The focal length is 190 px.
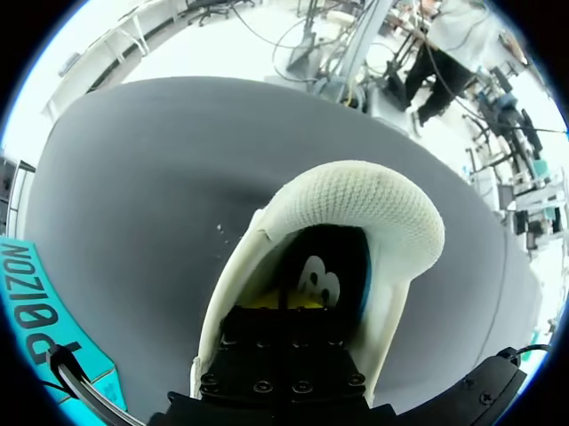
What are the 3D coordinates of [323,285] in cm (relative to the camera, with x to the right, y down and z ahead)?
(2.3, 4.1, 10.7)

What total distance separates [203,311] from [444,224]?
0.884 feet

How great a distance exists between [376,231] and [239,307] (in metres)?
0.07

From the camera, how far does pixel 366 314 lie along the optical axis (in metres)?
0.08

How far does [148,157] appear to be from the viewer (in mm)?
152

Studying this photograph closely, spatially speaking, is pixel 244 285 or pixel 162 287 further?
pixel 162 287

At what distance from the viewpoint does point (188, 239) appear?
142 mm

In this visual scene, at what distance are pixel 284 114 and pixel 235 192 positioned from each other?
0.10 m

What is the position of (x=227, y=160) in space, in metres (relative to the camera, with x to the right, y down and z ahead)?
(-0.051, -0.051, 0.157)

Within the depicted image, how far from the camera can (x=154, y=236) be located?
13.9 centimetres

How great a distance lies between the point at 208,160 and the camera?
0.15 metres

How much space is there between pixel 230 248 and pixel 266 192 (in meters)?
0.05

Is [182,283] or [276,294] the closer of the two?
[276,294]

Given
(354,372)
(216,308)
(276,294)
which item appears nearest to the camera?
(354,372)

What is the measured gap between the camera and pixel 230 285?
0.07 metres

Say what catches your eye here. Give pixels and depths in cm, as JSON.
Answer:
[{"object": "dark insole", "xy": [331, 267], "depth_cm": 10.5}, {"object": "shoe", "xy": [356, 198], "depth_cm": 5.6}]

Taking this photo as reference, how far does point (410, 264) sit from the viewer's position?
6.3cm

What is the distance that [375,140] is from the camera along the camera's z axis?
175mm
